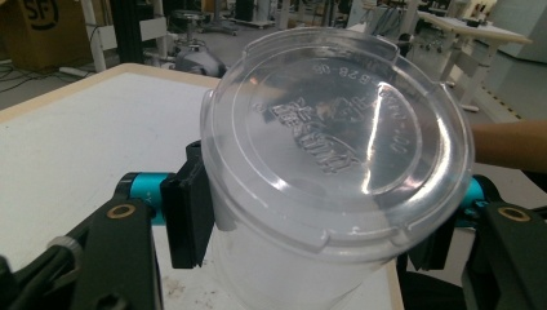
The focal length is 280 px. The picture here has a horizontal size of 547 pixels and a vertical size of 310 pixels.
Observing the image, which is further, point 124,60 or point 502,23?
point 502,23

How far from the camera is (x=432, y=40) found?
11.328 ft

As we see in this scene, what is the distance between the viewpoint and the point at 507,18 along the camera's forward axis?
374.7 cm

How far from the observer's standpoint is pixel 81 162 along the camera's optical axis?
33.4 centimetres

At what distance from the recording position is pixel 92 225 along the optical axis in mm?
63

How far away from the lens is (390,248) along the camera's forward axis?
0.07 meters

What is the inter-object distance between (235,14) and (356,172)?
4.94 m

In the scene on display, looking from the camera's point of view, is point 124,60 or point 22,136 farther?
point 124,60

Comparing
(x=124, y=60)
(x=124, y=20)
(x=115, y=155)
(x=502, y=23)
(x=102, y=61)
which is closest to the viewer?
(x=115, y=155)

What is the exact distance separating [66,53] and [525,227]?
2.75 metres

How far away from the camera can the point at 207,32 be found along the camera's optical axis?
3876mm

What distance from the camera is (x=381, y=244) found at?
0.227 ft

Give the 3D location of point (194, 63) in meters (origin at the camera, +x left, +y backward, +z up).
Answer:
(0.583, -2.047, 0.667)

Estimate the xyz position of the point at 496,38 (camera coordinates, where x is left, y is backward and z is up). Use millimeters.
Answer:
(-1932, -2414, 1016)

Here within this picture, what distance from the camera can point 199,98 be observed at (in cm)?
53.7

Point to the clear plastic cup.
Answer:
[323,175]

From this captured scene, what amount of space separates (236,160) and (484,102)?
3646 millimetres

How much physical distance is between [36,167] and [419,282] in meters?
0.53
